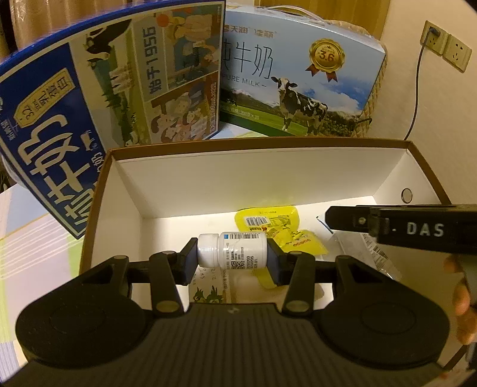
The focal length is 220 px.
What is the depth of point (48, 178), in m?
0.160
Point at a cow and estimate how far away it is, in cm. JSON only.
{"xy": [295, 105], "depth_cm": 30.5}
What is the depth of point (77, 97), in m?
0.145
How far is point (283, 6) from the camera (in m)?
0.244
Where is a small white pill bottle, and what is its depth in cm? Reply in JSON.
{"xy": [227, 250], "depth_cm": 13.7}
